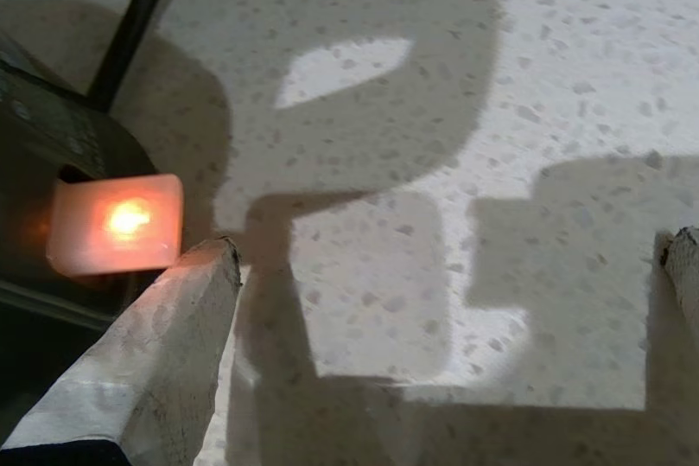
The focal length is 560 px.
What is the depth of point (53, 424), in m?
0.075
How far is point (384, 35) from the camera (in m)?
0.157
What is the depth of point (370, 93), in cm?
15.4
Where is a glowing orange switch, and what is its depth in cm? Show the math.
Pixel: (117, 222)
Edges: (112, 179), (118, 272)
Size in the image = √((118 − 112)² + (272 − 179)²) = 93 px
Actual size ≈ 1.8 cm
Distance = focal length × actual size / size in the image = 560 × 1.8 / 93 = 10.8 cm
